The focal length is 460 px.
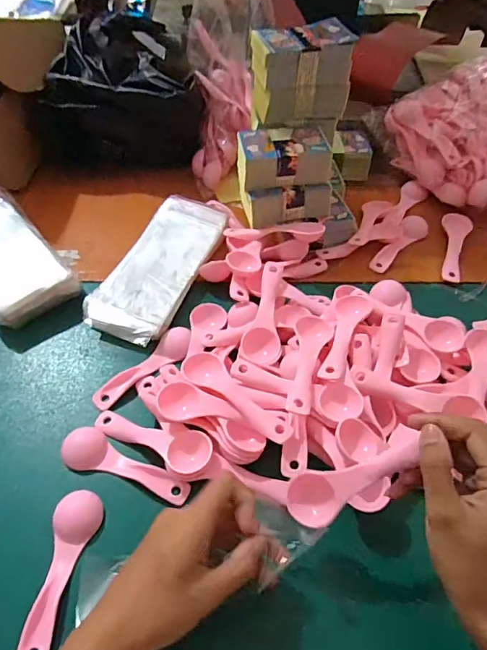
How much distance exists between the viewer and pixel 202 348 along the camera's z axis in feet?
1.449

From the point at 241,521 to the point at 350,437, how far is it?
0.392 ft

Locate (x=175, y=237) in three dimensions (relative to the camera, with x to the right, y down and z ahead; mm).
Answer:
(-76, -98, 512)

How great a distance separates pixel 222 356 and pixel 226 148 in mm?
310

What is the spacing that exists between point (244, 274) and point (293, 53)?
0.224 metres

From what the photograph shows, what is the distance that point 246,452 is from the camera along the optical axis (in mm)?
370

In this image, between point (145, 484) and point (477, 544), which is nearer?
point (477, 544)

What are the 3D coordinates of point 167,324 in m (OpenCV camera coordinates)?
(-0.076, -0.001, 0.461)

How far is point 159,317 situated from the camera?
45.0 centimetres

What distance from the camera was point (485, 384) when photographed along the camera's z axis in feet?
1.323

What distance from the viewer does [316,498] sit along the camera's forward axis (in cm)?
31.3

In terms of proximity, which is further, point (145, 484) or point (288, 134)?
point (288, 134)

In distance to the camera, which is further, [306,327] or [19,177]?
[19,177]

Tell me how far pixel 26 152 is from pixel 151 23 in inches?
11.65

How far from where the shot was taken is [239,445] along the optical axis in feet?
1.220

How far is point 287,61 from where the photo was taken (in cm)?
45.8

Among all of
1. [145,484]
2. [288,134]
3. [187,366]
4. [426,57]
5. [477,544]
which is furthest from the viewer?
[426,57]

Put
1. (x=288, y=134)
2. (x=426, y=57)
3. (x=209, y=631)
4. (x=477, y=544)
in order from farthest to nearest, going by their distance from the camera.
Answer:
(x=426, y=57) → (x=288, y=134) → (x=209, y=631) → (x=477, y=544)

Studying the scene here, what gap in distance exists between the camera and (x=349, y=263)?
1.753 feet

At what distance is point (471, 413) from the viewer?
37.3 cm

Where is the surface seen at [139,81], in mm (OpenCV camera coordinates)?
(-125, -294, 552)

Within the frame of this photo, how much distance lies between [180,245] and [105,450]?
23.4cm

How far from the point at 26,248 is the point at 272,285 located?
258mm
